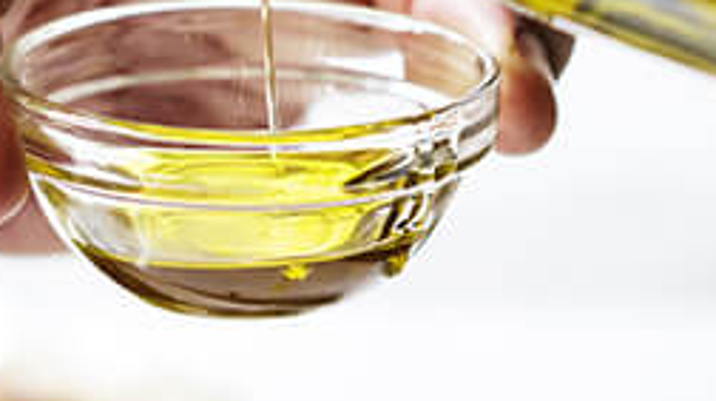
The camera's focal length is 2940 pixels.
Q1. Along the viewing direction, how far away is the glass bowl at (223, 163) in millimeters?
A1. roughly 426 millimetres

